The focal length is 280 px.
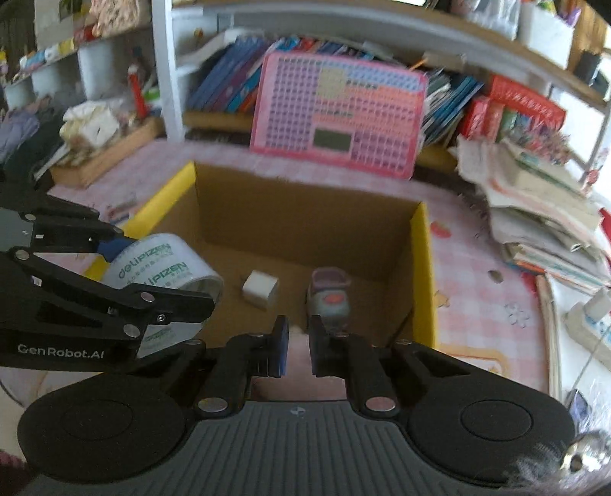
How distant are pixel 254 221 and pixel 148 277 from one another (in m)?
0.175

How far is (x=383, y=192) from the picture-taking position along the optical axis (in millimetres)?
466

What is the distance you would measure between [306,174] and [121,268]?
0.397 m

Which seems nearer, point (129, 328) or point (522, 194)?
point (129, 328)

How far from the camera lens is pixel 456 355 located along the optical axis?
25.7 centimetres

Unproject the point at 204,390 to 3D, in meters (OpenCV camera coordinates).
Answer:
(-0.022, 0.033, 0.060)

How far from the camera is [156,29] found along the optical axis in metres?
0.400

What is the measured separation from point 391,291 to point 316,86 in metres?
0.404

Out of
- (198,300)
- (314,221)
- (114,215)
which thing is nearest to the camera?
(198,300)

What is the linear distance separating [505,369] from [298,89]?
0.553 m

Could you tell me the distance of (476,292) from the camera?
1.044 feet

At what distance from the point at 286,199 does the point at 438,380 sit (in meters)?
0.236

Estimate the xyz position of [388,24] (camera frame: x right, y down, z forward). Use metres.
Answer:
(0.219, -0.537, 0.479)

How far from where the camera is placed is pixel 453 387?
0.185 ft

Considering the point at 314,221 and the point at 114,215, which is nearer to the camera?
the point at 314,221

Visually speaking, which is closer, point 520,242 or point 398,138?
point 520,242

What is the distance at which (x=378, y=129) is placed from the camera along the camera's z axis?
47.1 cm

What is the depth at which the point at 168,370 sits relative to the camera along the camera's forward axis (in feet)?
0.230

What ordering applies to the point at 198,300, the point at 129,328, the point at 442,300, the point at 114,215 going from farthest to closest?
the point at 114,215 → the point at 442,300 → the point at 198,300 → the point at 129,328

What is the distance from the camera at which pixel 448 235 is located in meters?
0.395

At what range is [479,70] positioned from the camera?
0.440 meters

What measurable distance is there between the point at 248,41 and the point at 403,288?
583 millimetres

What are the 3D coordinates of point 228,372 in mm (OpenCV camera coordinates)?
(-18, 32, 71)
